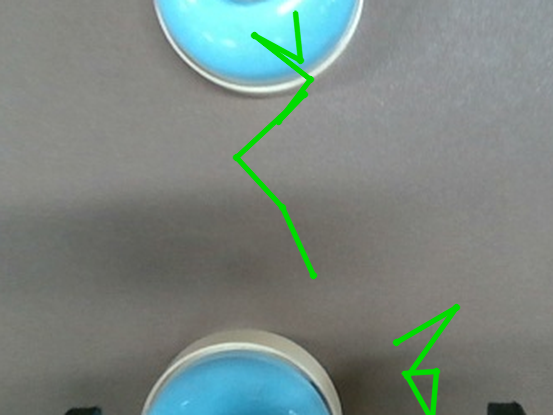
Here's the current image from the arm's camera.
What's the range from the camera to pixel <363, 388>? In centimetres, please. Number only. 21.5
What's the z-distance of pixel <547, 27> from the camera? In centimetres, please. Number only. 19.6
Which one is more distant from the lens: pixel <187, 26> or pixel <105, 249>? pixel <105, 249>
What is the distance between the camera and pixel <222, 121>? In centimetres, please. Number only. 21.1
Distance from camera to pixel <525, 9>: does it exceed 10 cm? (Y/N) Y
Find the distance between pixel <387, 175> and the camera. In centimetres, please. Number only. 20.7
